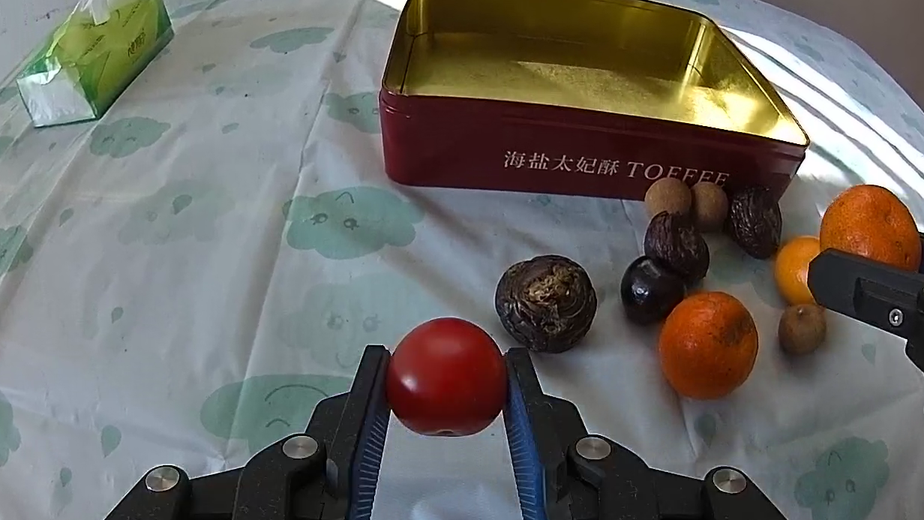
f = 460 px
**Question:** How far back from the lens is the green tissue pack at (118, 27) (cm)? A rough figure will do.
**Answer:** around 28 centimeters

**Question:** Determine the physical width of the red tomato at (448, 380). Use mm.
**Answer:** around 28 millimeters

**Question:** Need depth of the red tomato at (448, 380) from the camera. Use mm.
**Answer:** around 100 millimeters

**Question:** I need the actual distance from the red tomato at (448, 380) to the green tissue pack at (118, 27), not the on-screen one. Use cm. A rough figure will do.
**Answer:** around 39 centimeters

